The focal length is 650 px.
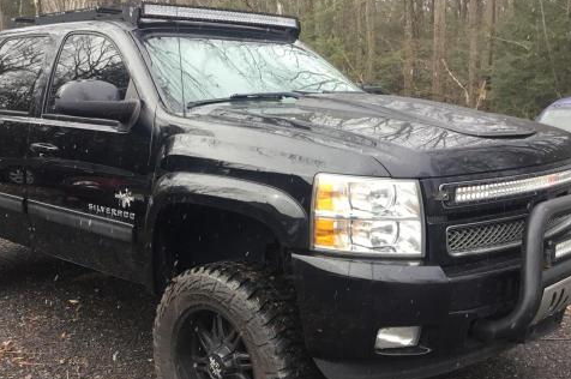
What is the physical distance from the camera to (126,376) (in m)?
3.68

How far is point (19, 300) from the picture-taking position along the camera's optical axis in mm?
4955

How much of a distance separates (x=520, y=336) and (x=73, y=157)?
2450 millimetres

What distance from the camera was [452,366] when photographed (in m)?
2.71

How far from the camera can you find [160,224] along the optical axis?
3193mm

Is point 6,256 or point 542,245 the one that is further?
point 6,256

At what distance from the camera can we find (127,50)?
3.50 metres

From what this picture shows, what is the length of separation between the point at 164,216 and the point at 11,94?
1.81 meters

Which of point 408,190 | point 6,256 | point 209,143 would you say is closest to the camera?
point 408,190

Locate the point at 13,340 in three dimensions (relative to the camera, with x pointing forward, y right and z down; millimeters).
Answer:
(4170, -1788, 991)

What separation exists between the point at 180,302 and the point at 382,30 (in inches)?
780

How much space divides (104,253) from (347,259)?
1617 millimetres

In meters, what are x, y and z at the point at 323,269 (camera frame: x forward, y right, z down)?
(2.50, 0.14, 0.31)

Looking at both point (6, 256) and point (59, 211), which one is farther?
point (6, 256)

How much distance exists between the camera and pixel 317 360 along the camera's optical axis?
2.66 metres

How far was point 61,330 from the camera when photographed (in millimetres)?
4353

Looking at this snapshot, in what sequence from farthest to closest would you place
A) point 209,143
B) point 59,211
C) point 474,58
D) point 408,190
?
point 474,58 > point 59,211 > point 209,143 > point 408,190

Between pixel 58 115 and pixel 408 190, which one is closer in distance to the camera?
pixel 408 190

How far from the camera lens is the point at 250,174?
9.06ft

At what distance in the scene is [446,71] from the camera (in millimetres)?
16728

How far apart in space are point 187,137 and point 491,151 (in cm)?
135

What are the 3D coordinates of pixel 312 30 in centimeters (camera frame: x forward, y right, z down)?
(1733, 71, -423)

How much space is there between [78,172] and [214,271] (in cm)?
116
